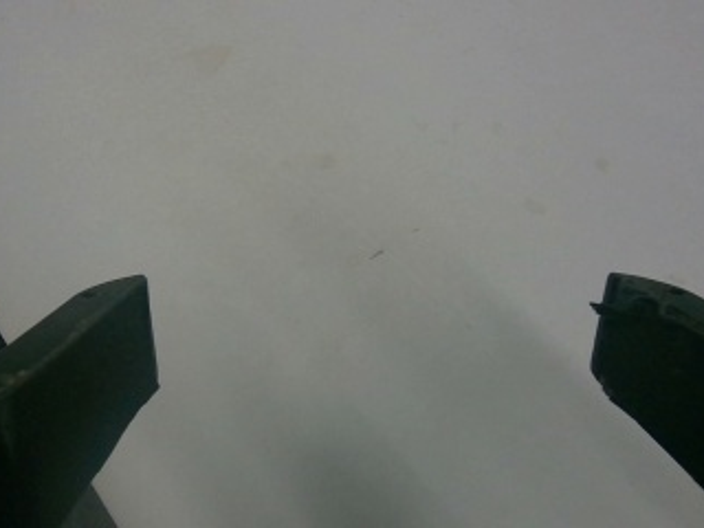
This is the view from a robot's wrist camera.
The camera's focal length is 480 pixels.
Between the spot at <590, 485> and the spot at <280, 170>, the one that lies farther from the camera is the spot at <280, 170>.
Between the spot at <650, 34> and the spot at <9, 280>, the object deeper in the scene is the spot at <650, 34>.
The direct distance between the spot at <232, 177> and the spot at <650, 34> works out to 25.0 cm.
